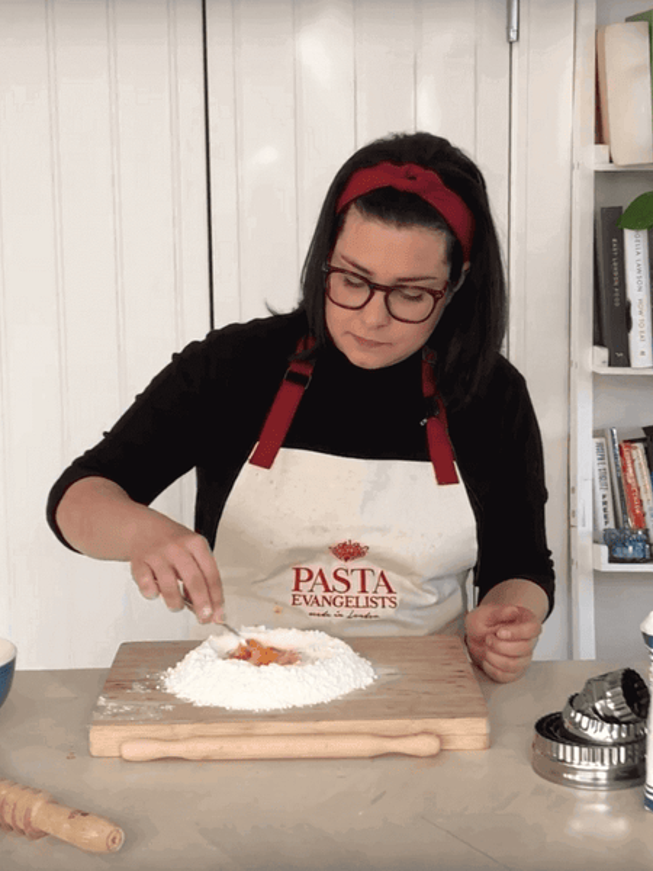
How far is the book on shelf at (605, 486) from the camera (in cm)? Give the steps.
Edges: (595, 436), (603, 539)
Real size ≈ 25.1 cm
Size in pixels = √((603 - 595)² + (539 - 436)²) = 103 px
Focal length ≈ 1010 px
Depth = focal length · real size / size in pixels = 1010 · 25.1 / 103 = 246.1 cm
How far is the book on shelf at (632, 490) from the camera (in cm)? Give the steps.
Edges: (621, 442), (638, 529)
Real size ≈ 21.5 cm
Size in pixels = √((638 - 621)² + (529 - 442)²) = 89 px
Depth = focal length · real size / size in pixels = 1010 · 21.5 / 89 = 244.0 cm
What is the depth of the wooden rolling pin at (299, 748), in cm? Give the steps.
Edges: (120, 750), (440, 744)
Real size ≈ 35.1 cm
Size in pixels = √((440 - 120)² + (750 - 744)²) = 320 px
Depth = focal length · real size / size in pixels = 1010 · 35.1 / 320 = 110.8 cm
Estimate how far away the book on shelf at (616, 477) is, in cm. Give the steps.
Edges: (610, 427), (622, 527)
Real size ≈ 24.6 cm
Size in pixels = √((622 - 610)² + (527 - 427)²) = 101 px
Depth = focal length · real size / size in pixels = 1010 · 24.6 / 101 = 246.0 cm
